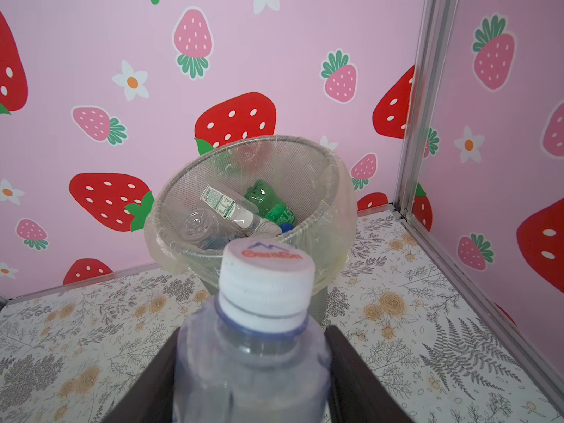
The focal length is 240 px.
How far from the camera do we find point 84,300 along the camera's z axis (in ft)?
1.906

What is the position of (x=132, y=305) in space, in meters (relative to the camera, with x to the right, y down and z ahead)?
(-0.371, 0.217, 0.550)

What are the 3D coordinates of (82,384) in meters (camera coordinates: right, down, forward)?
(-0.398, 0.321, 0.434)

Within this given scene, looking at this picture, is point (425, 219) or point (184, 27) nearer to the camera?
point (184, 27)

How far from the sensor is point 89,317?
0.541m

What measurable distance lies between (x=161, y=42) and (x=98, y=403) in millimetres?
620

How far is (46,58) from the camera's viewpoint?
362 mm

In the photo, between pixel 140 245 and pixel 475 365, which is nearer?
pixel 475 365

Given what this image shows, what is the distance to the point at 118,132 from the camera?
1.484 feet

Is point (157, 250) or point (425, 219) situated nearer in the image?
point (157, 250)

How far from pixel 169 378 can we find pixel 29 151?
63.6 cm

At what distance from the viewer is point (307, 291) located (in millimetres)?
79

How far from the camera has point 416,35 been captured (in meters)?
0.469

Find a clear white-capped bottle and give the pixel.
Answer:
(265,289)

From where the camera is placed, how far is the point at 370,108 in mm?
532

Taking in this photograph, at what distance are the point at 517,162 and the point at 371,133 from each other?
0.249 meters

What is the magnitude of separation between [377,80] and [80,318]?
2.804 ft

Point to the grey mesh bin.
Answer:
(337, 222)

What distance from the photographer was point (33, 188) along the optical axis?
1.577ft
